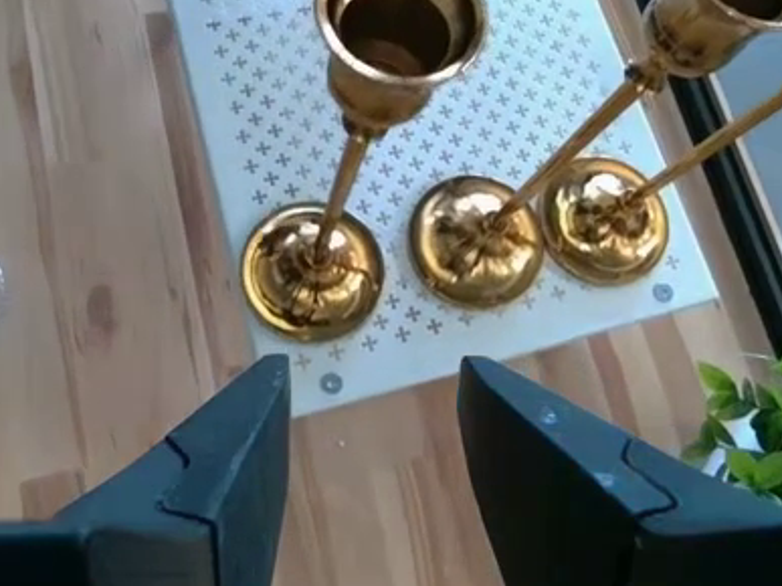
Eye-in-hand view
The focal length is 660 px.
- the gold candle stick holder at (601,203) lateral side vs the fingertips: Right
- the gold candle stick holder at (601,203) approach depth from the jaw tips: 21 cm
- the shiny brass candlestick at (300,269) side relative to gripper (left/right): Left
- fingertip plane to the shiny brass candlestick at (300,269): 18 cm
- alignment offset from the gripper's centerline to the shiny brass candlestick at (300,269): Left: 2 cm and down: 5 cm
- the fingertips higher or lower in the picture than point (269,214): Lower
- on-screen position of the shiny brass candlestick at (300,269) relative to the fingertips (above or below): Above
